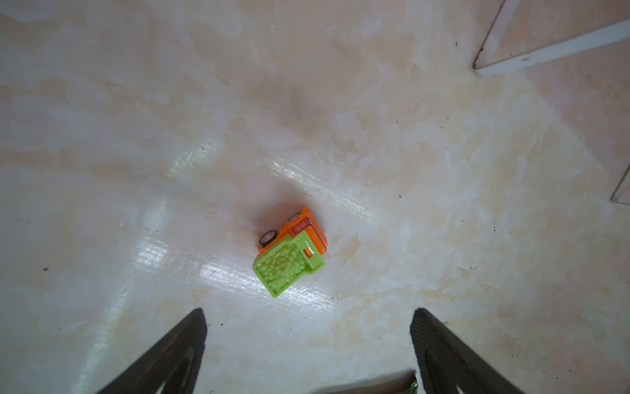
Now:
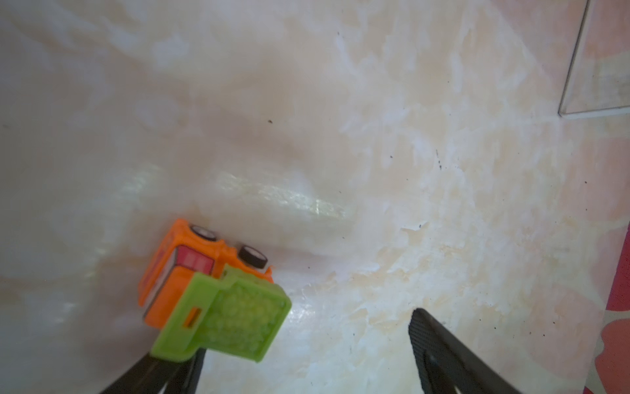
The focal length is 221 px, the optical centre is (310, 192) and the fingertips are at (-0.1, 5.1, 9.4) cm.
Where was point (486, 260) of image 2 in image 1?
[515, 302]
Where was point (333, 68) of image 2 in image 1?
[439, 168]
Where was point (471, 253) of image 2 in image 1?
[504, 294]
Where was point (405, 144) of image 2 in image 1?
[473, 214]
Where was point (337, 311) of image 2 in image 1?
[406, 308]
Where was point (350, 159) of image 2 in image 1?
[437, 220]
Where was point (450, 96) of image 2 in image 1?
[512, 184]
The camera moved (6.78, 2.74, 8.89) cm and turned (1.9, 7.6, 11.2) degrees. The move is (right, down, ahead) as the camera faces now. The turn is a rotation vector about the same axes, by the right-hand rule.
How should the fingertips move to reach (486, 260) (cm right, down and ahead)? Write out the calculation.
Match in image 1: (515, 302)
Lens distortion: small
Corrected for the turn = (515, 302) rotated by (-1.9, -7.6, -11.2) degrees = (484, 263)
Shift in y = 263 - 260 = 3 px, too small to triangulate
Depth ≈ 20.2 cm
Right of the camera ≈ 16.1 cm
Down from the camera ≈ 5.9 cm
Offset = (right, down, depth) - fingertips = (16.1, 5.9, 20.2) - (-0.1, 5.1, 9.4) = (16.2, 0.8, 10.8) cm
Would closing now pinch that exact spot? no
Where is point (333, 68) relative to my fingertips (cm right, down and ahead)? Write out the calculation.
Match in image 1: (439, 168)
Lens distortion: small
Corrected for the turn = (439, 168) rotated by (-1.9, -7.6, -11.2) degrees = (396, 156)
Shift in y = 156 - 68 = 88 px
Pixels from centre = 156 - 192 = -36 px
Depth = (focal length · move down - pixels from centre · move ahead) / shift = (221 · 2.74 - (-36) · 8.89) / 88 = (605.54 - (-320.04)) / 88 = 925.58 / 88 = 10.5 cm
Right of the camera ≈ 1.1 cm
Down from the camera ≈ -5.5 cm
Offset = (right, down, depth) - fingertips = (1.1, -5.5, 10.5) - (-0.1, 5.1, 9.4) = (1.2, -10.6, 1.1) cm
Would closing now pinch that exact spot? no
